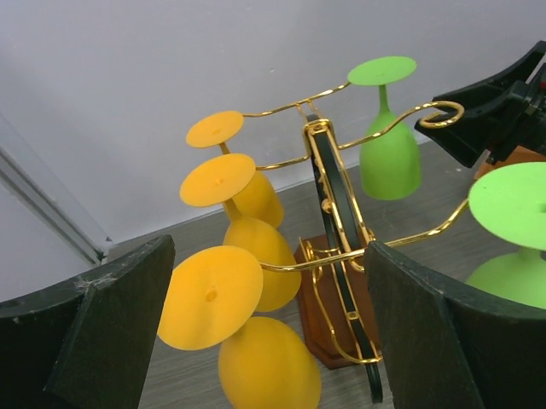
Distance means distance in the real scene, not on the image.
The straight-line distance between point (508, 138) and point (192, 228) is 55.1 centimetres.
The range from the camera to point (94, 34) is 48.5 centimetres.
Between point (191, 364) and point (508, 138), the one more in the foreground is point (508, 138).
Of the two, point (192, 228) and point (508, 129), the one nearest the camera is point (508, 129).
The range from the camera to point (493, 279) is 24.4 centimetres.
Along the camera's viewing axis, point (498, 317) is 6.3 centimetres out.
